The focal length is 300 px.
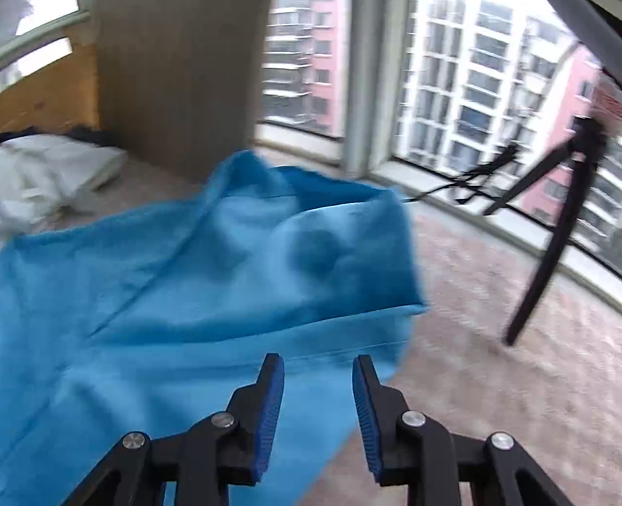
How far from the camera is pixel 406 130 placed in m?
0.361

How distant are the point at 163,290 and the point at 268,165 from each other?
152 millimetres

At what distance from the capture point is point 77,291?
0.216 metres

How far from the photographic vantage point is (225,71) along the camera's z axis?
0.278 meters

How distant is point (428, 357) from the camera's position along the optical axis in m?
0.184

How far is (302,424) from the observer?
14.9 centimetres

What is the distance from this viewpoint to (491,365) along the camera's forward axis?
0.178 metres

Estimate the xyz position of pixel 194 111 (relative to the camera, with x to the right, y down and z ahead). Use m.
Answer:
(-0.144, -0.178, 0.328)

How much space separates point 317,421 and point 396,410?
3.50 inches

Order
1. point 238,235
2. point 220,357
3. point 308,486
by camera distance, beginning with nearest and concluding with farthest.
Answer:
1. point 308,486
2. point 220,357
3. point 238,235

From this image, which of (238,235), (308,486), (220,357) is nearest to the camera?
(308,486)

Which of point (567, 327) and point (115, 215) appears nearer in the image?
point (567, 327)

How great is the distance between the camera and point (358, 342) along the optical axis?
18.5cm

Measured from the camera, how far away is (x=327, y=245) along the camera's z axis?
220 mm

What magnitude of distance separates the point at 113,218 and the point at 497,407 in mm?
389

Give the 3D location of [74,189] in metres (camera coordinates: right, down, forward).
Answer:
(-0.323, -0.096, 0.315)

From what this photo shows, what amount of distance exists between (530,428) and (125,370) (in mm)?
280

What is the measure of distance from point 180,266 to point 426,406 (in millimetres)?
213

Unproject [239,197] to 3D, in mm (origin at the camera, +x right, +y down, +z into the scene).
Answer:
(-65, -51, 271)

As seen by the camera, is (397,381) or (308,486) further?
(397,381)

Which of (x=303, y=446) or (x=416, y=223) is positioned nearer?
(x=303, y=446)

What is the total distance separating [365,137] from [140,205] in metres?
0.278

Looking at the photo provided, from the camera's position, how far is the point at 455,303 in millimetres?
214
